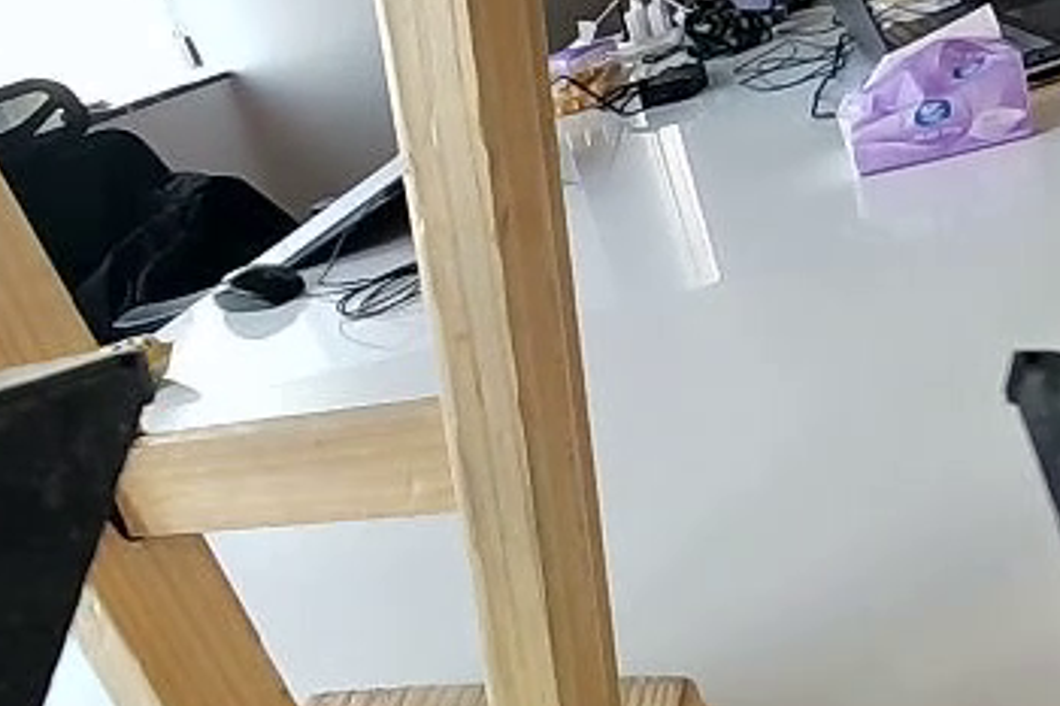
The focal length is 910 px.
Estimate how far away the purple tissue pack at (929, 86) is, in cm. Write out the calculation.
Actual size ≈ 8.4 cm
Endpoints: (915, 42), (952, 154)
Apparent size = √((952 - 915)² + (154 - 42)²) = 118 px
Distance from the camera = focal length × actual size / apparent size = 910 × 8.4 / 118 = 64.8 cm
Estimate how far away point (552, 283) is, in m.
0.17
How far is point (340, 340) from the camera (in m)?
0.71
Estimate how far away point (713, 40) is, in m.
1.33
